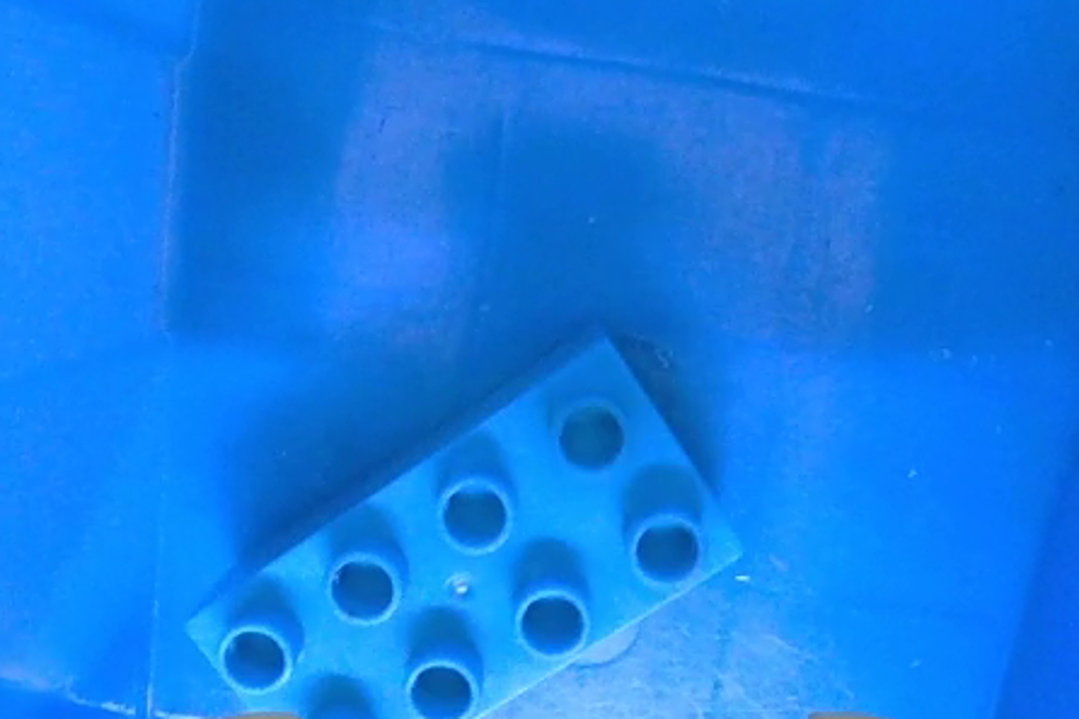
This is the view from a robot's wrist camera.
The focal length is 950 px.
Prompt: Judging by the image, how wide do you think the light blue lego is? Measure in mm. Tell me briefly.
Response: Looks like 31 mm.

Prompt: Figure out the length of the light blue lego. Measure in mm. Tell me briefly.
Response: around 60 mm

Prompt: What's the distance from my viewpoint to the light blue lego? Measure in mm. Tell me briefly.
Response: Close to 113 mm.

